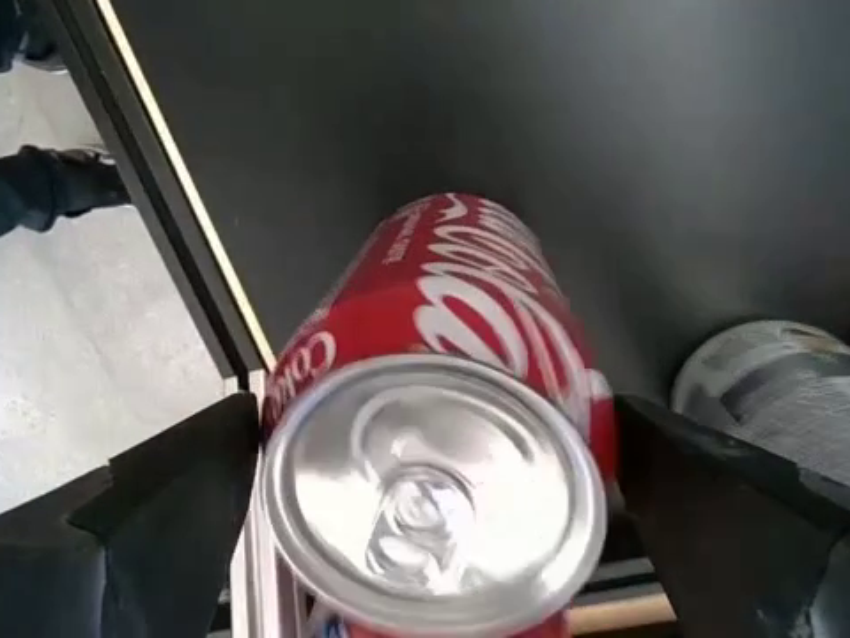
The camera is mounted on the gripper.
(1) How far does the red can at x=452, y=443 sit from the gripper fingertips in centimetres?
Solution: approximately 2.8 cm
